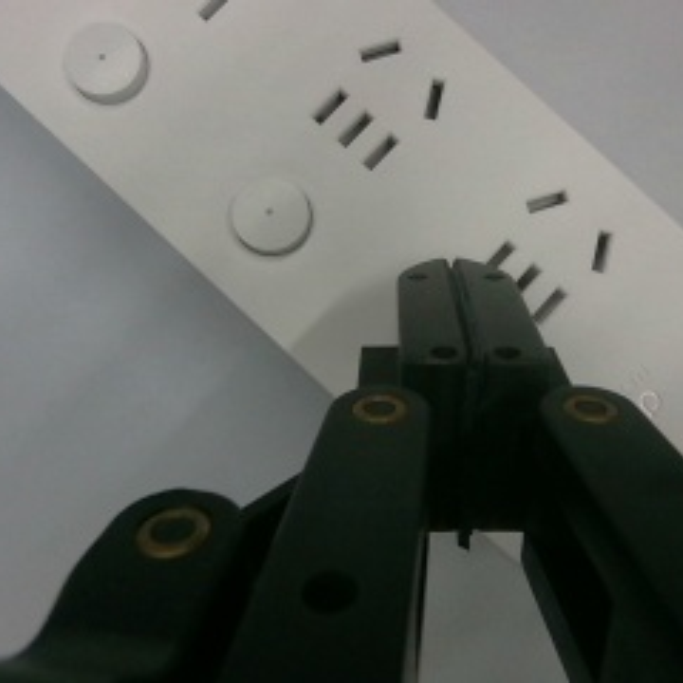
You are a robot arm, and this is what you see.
To switch this shot from landscape to portrait, suppose you rotate it a quarter turn to the right, clockwise. Would the power strip at pixel <328, 149> then sit below or above the round button at pixel <106, 55>? below
Making a two-panel strip of the power strip at pixel <328, 149> and the round button at pixel <106, 55> arranged as they are in the photo, which panel goes on the left, the round button at pixel <106, 55> or the power strip at pixel <328, 149>? the round button
